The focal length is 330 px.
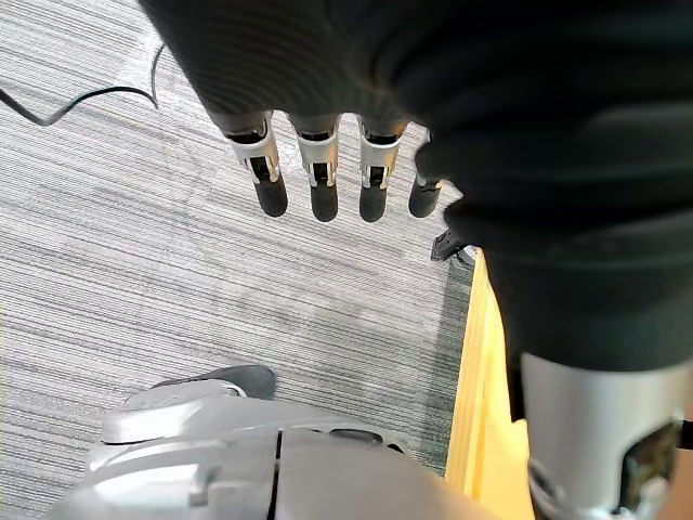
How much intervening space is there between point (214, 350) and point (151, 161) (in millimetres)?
351

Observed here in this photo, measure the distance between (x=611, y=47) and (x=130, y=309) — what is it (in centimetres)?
61.5

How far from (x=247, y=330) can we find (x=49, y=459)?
0.302 m

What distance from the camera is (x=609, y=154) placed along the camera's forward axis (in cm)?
4.2

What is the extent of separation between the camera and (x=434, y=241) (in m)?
0.687

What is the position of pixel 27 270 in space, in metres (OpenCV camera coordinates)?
(-0.497, -0.001, 0.488)

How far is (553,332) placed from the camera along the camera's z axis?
0.181ft

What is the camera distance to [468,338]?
48.5 centimetres

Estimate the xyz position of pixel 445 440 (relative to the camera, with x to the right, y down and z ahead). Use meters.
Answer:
(0.160, 0.305, 0.588)

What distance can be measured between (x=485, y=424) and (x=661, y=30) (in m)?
0.461

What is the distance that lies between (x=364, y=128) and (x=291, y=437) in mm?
117

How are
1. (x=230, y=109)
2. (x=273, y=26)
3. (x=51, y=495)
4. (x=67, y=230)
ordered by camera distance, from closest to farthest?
(x=273, y=26), (x=230, y=109), (x=51, y=495), (x=67, y=230)

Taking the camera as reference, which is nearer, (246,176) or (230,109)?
(230,109)

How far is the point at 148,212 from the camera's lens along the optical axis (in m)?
0.554

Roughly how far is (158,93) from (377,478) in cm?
74.7

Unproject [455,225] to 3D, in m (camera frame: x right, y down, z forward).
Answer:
(0.021, -0.010, 0.070)

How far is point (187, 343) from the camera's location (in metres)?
0.521

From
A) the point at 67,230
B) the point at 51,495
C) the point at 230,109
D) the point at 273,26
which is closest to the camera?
the point at 273,26

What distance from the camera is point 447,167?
62mm

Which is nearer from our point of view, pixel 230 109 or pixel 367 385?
pixel 230 109

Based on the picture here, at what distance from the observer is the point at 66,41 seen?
0.584 m

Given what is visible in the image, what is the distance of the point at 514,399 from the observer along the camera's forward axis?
0.070m

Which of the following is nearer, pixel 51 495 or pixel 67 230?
pixel 51 495
